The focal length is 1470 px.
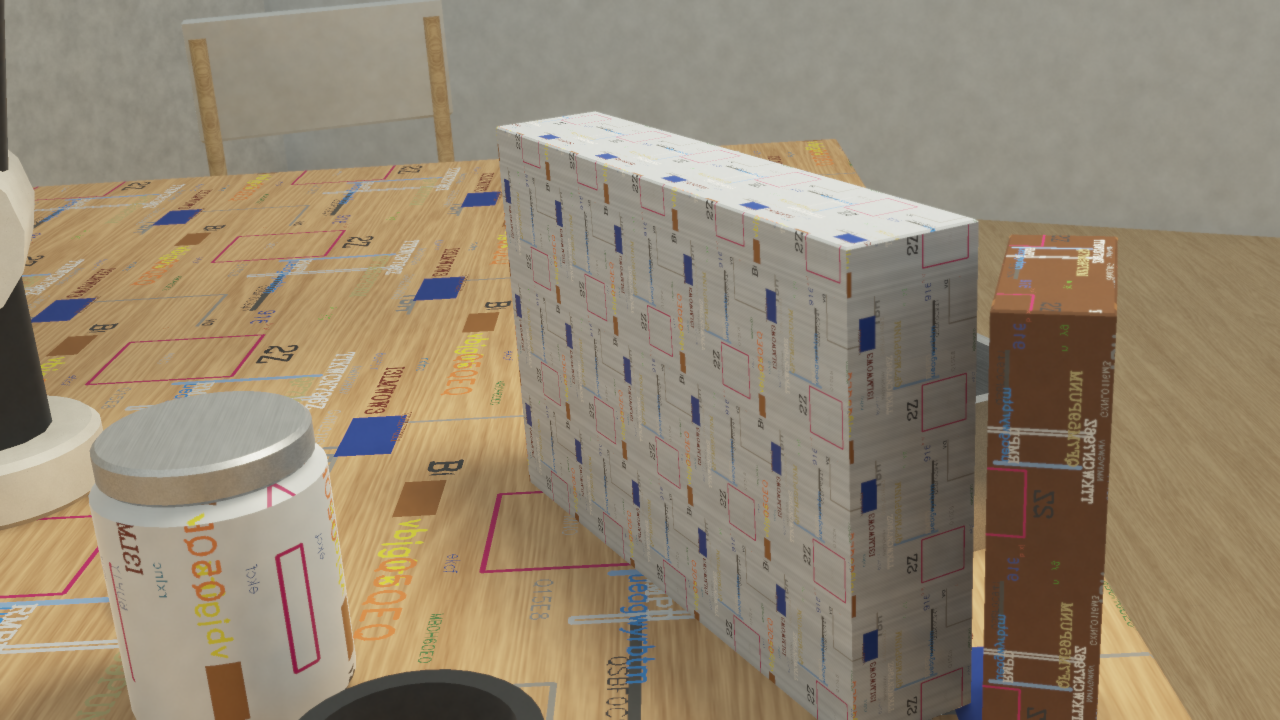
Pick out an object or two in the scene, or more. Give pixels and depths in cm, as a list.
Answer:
- jar [222,558]: 53.2 cm

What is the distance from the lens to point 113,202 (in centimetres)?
149.9

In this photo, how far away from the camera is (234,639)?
54.3 centimetres

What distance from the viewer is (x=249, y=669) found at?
0.548 metres

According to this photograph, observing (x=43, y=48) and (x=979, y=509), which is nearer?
(x=979, y=509)

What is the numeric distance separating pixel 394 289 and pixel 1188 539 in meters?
1.587

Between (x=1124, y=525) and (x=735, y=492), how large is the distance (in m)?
1.927

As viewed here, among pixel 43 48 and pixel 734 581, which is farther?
pixel 43 48

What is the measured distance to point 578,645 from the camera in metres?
0.617

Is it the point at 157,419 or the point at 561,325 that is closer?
the point at 157,419

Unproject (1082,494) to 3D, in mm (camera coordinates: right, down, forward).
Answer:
(135, 41, 448)

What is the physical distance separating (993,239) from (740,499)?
3.530 metres

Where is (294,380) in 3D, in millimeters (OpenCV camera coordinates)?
(-224, 13, 953)

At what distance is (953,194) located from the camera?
4.175 meters

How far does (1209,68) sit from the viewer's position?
3.755 m

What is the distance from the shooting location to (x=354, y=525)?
0.741 meters

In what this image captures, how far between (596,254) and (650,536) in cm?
12.8

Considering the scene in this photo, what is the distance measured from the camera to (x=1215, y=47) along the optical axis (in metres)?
3.732
